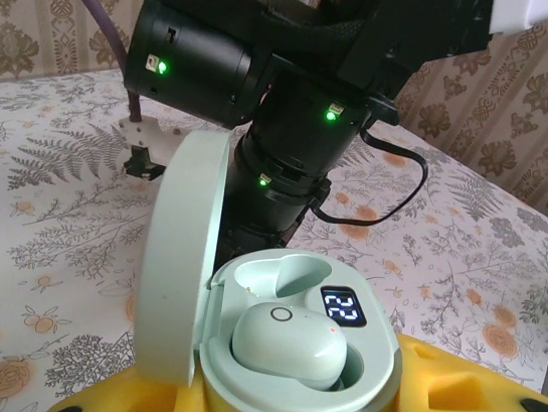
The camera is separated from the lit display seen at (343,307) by 3.4 in.
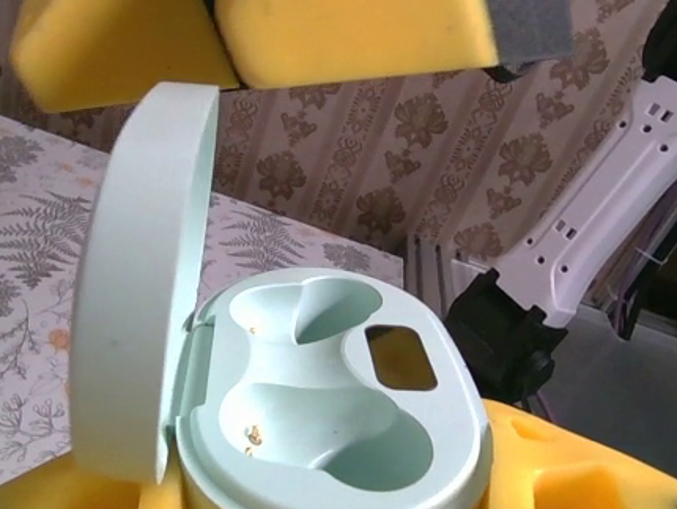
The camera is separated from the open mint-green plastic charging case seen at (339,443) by 3.1 in.
